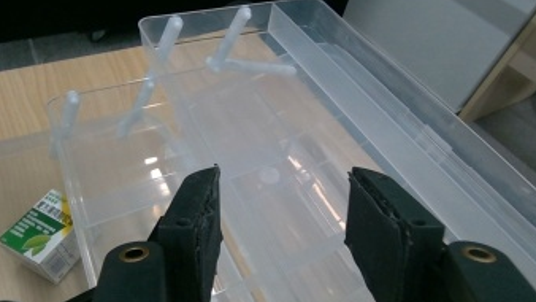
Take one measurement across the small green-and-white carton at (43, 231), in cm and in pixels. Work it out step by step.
Physical span ≈ 6.0 cm
Edges: (25, 213), (75, 262)
Span in pixels = √((75 - 25)² + (262 - 213)²) = 70 px
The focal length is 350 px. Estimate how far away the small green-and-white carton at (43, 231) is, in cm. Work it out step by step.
Depth = focal length × physical span / span in pixels = 350 × 6.0 / 70 = 30.0 cm
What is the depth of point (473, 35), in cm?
113.8
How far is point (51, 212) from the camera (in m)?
0.298
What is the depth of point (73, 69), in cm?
49.1
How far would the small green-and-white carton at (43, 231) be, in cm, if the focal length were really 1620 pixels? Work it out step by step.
Depth = focal length × physical span / span in pixels = 1620 × 6.0 / 70 = 138.9 cm
